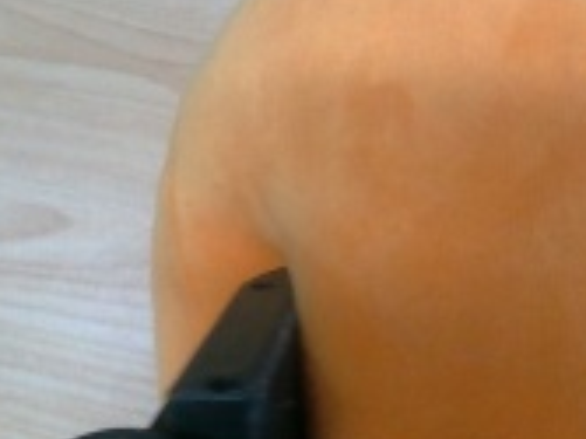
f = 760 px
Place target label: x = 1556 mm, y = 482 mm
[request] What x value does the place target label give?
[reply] 1556 mm
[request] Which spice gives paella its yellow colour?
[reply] Saffron
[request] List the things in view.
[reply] large orange-brown object, black gripper finger, pale wood-grain surface
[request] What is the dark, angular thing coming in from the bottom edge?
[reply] It looks like a finger of the gripper.
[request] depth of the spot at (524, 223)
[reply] about 8.4 centimeters
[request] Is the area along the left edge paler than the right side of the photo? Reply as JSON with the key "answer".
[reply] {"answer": "yes"}
